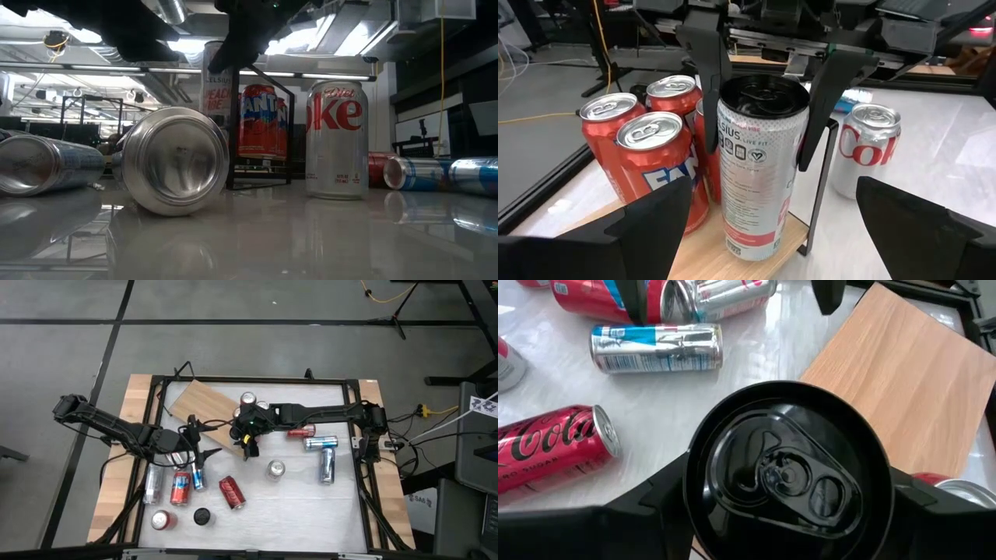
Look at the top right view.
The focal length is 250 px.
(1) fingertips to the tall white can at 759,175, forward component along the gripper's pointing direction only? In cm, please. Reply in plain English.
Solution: The approach depth from the fingertips to the tall white can at 759,175 is about 4.4 cm.
